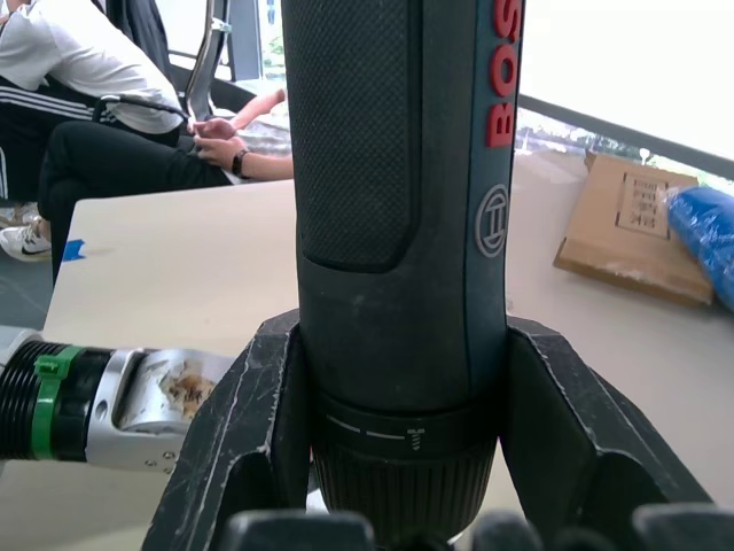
Q1. Check whether the distance from the camera to the screwdriver @ (401, 171) exceeds 32 millimetres. (yes/no)
A1. yes

Q2. What is the distance between the camera and pixel (371, 464), in millimeters? No need to be exact.
A2. 78

Q3. Tell me how far into the scene pixel (509, 432) sits, measured from the camera. In millimeters, please. No need to be exact.
A3. 82

Q4. Depth reading at pixel (380, 169), in millimeters? No need to be exact.
A4. 62

